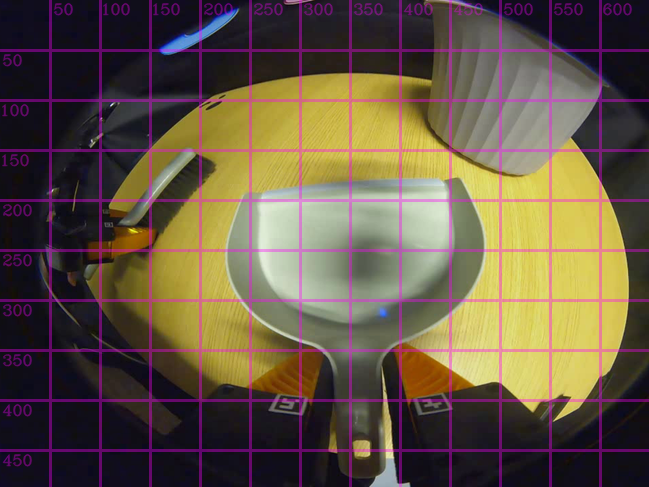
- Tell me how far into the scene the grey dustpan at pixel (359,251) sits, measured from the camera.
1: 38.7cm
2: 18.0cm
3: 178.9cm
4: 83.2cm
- 2
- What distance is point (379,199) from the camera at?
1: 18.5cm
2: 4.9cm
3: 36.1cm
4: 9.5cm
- 1
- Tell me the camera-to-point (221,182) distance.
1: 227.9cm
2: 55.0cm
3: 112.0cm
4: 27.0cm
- 4
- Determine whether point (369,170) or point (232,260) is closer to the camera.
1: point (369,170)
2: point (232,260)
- 2
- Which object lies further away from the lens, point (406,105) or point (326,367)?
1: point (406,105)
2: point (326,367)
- 1
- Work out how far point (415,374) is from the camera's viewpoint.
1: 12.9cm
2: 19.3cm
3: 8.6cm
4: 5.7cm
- 3
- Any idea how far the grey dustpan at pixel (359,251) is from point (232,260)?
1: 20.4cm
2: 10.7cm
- 2
